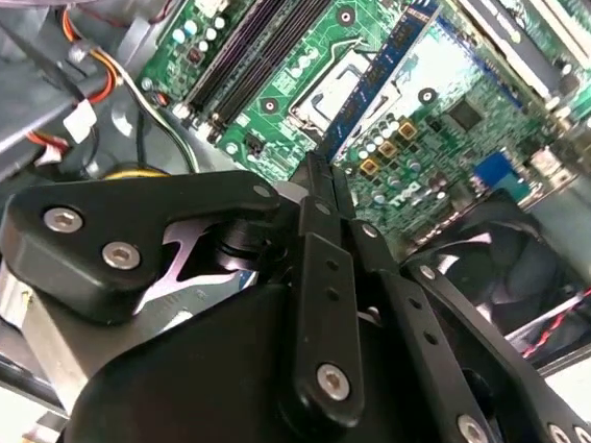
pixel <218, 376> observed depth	2.6 in
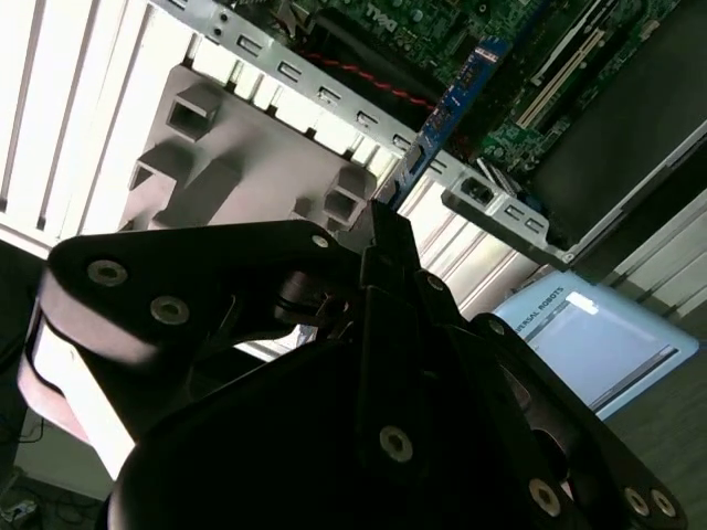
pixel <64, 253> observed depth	3.0 in
